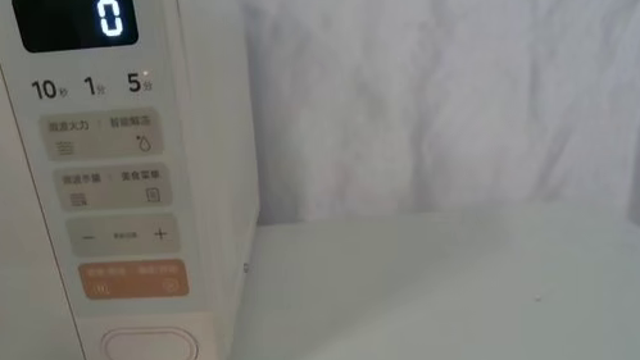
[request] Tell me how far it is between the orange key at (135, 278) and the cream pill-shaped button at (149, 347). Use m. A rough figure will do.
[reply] 0.05
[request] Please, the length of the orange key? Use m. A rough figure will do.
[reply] 0.06
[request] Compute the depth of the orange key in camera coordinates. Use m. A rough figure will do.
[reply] 0.27
